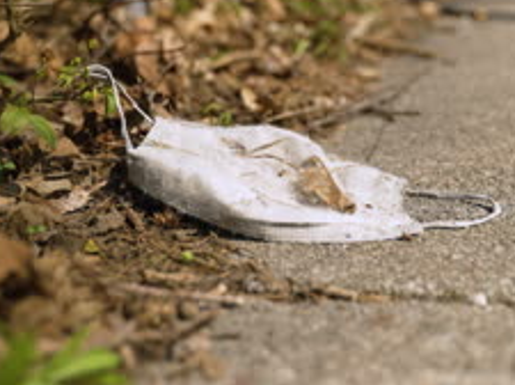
So how far away from us is the discarded face mask at (273, 184) in this picture? (Unit: mm)
558 millimeters

So how far away from us is the spot at pixel (234, 338) in this picture? (Unit: mm)
440 millimeters

So how far away from us is the mask ear loop at (461, 198) in this picture? (Unit: mm)
589 millimeters

So how far away from us is the small twig at (179, 294) in this picture? (Unit: mm)
469 millimeters

So how far away from us is the spot at pixel (465, 367) in this picture? (Unit: mm)
414 millimeters

So how far away from us is the spot at pixel (300, 289) in this picture? (Unit: mm)
479 millimeters

From the viewpoint of this shot, is the spot at pixel (346, 301) under 900 millimeters away?
Yes

What is the Euclidean distance between the spot at pixel (465, 367) and the small twig at (179, 294)? (Unit: mm)
155 millimeters

